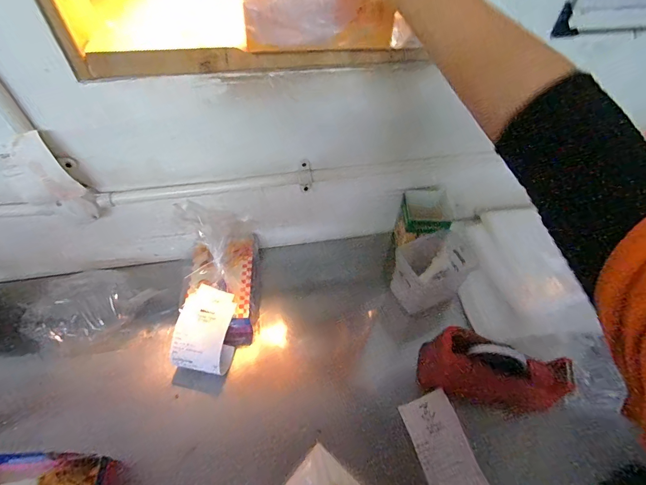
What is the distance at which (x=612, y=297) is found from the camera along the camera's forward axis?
0.681ft

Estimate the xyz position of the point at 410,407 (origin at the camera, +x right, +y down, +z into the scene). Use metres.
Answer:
(0.135, 0.254, 0.536)

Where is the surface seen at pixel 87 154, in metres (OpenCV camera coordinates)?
(-0.342, -0.127, 0.504)

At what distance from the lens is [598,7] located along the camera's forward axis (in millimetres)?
462

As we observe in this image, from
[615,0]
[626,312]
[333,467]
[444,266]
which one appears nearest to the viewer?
[626,312]

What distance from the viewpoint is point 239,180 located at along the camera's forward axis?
0.586 metres

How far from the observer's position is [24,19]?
15.23 inches

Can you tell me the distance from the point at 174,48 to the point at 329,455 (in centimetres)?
52.3

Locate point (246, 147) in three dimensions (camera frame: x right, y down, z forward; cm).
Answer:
(-12.2, -15.1, 55.3)

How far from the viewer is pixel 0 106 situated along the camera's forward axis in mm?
420

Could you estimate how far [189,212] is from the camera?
0.614 m

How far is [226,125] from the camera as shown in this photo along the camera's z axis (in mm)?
523

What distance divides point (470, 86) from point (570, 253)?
15.3 cm

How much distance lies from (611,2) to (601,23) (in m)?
0.028

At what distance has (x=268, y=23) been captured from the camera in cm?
39.2

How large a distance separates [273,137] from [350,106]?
0.127m

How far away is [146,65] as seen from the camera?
430 mm

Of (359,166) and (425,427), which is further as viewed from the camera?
(359,166)

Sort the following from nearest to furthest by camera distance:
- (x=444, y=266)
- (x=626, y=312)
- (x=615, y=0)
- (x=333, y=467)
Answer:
(x=626, y=312) → (x=333, y=467) → (x=615, y=0) → (x=444, y=266)

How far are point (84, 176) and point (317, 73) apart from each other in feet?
1.227

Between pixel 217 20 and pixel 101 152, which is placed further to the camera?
pixel 101 152

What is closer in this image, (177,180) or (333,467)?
(333,467)

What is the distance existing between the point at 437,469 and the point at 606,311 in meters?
0.395
